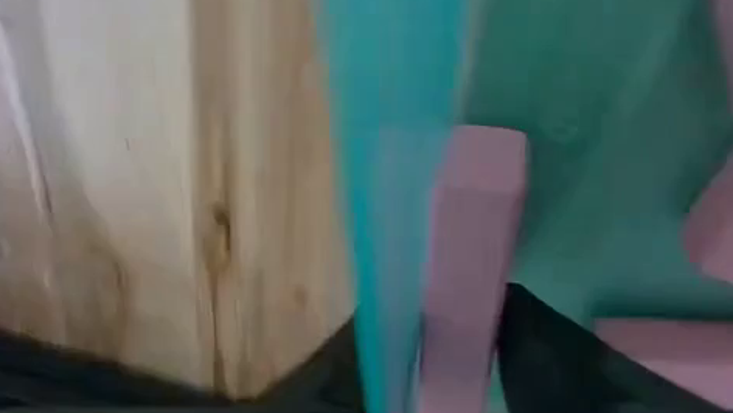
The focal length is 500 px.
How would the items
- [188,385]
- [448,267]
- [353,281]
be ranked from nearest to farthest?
[448,267] < [353,281] < [188,385]

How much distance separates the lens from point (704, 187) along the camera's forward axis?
0.098 m

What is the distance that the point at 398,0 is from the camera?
9.6 cm

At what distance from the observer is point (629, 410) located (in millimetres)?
56

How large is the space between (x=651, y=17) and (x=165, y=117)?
103 millimetres

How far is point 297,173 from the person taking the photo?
0.119 meters

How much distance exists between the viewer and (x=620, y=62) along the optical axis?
0.092 metres

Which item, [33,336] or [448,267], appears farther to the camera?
[33,336]

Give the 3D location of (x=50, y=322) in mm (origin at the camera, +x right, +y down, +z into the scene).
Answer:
(-102, 38, 169)

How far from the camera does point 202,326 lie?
154mm

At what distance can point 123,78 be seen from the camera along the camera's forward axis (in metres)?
0.117

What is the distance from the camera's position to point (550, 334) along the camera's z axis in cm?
7.9

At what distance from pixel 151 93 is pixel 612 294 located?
0.381ft

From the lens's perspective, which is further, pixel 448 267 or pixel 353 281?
pixel 353 281

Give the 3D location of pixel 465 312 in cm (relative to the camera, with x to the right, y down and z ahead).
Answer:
(1.8, 1.9, 9.0)

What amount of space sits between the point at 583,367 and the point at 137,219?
11.6 centimetres

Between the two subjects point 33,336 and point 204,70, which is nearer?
point 204,70

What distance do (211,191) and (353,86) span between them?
4.7 centimetres

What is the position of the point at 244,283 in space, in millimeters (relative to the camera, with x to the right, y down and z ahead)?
(-33, 21, 141)

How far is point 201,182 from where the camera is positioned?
0.416 ft

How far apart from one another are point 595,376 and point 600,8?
64 mm

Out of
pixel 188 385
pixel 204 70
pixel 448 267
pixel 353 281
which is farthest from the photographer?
pixel 188 385

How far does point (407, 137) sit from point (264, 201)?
0.040 meters
